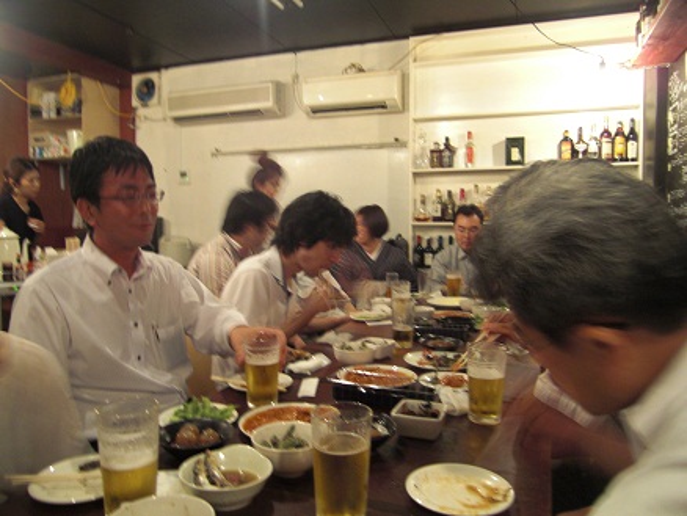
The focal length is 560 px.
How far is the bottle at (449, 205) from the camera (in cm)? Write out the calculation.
Endpoints: (450, 190), (445, 221)
True size: about 23.9 cm
Size in pixels = sqrt((450 - 445)^2 + (221 - 190)^2) = 31 px
Distance = focal length * true size / size in pixels = 560 * 23.9 / 31 = 431.7 cm
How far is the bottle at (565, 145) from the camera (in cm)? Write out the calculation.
Endpoints: (566, 129), (566, 160)
True size: about 22.4 cm
Size in pixels = 160 - 129 = 31 px
Distance = focal length * true size / size in pixels = 560 * 22.4 / 31 = 404.6 cm
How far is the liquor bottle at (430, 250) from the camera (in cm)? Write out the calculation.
Endpoints: (429, 237), (429, 266)
True size: about 23.7 cm
Size in pixels = 266 - 237 = 29 px
Distance = focal length * true size / size in pixels = 560 * 23.7 / 29 = 457.7 cm
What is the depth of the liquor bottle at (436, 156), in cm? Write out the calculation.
Endpoints: (435, 142), (436, 168)
True size: about 20.6 cm
Size in pixels = sqrt((436 - 435)^2 + (168 - 142)^2) = 26 px
Distance = focal length * true size / size in pixels = 560 * 20.6 / 26 = 443.7 cm
